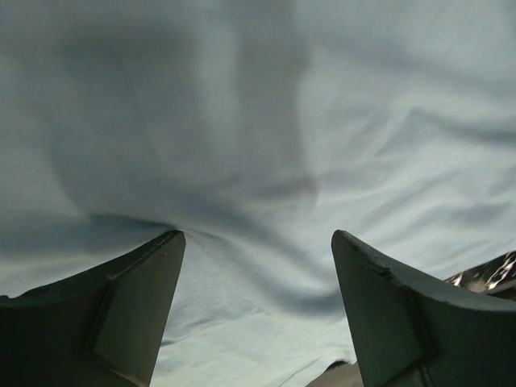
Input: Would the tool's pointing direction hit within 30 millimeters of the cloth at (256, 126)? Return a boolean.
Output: false
